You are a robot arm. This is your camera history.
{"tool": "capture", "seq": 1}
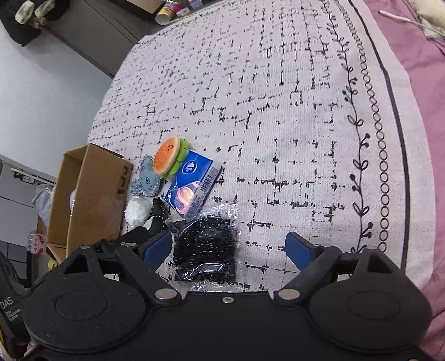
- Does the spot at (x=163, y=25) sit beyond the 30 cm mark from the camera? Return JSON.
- {"estimate": true}
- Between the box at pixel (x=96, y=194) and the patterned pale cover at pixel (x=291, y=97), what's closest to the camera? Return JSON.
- {"estimate": "patterned pale cover"}
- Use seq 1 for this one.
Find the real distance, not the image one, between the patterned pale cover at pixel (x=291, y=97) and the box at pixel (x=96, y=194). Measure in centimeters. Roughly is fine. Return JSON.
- {"estimate_cm": 30}
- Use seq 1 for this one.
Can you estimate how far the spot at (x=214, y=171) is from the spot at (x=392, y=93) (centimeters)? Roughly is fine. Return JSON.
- {"estimate_cm": 23}
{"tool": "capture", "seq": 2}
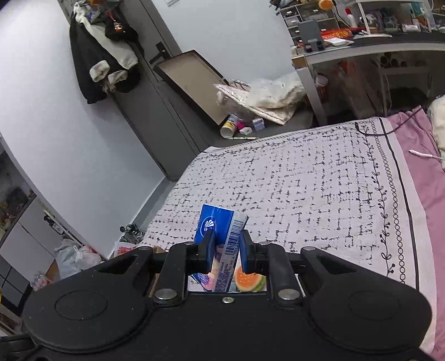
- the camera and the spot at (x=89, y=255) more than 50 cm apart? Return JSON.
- {"estimate": true}
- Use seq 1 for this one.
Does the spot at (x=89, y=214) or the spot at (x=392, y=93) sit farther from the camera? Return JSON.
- {"estimate": "spot at (x=89, y=214)"}
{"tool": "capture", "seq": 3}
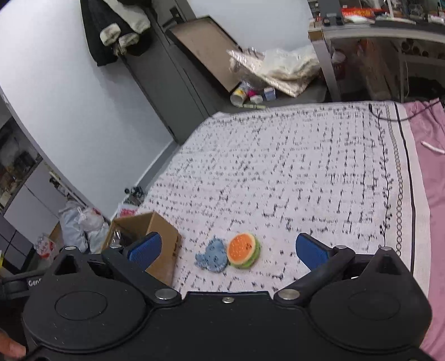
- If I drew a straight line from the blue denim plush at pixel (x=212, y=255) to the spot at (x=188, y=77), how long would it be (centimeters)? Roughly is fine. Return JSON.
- {"estimate_cm": 124}
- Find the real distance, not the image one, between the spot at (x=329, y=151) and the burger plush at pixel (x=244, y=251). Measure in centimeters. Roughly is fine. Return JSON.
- {"estimate_cm": 28}
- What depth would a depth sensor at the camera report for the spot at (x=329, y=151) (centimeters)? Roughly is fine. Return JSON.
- {"estimate_cm": 40}
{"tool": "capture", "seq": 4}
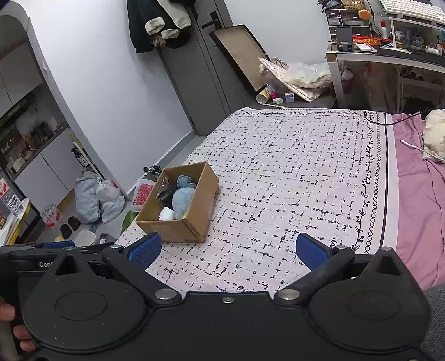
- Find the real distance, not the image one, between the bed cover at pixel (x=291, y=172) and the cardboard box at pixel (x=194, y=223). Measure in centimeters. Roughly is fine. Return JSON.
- {"estimate_cm": 28}
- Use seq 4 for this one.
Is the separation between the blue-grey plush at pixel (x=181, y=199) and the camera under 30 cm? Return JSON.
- {"estimate": false}
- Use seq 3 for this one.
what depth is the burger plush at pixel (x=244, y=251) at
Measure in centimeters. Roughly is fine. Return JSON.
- {"estimate_cm": 31}
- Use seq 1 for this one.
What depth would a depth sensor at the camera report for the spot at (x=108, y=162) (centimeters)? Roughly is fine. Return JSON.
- {"estimate_cm": 30}
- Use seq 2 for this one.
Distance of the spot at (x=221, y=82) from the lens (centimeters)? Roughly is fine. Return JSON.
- {"estimate_cm": 105}
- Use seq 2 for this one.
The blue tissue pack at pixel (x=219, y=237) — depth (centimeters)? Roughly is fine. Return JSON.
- {"estimate_cm": 13}
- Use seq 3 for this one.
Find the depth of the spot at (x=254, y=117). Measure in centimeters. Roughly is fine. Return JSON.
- {"estimate_cm": 64}
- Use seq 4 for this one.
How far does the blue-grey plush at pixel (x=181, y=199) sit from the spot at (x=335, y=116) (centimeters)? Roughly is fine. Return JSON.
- {"estimate_cm": 57}
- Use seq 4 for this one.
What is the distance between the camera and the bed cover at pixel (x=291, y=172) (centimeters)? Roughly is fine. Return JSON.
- {"estimate_cm": 53}
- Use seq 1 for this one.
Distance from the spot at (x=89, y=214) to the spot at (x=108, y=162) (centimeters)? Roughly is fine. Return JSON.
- {"estimate_cm": 9}
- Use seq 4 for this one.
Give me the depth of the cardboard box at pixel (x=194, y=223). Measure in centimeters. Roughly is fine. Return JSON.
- {"estimate_cm": 45}
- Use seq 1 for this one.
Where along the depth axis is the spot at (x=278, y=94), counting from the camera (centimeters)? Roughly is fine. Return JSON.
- {"estimate_cm": 23}
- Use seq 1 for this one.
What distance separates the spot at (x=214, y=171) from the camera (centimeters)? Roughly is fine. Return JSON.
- {"estimate_cm": 23}
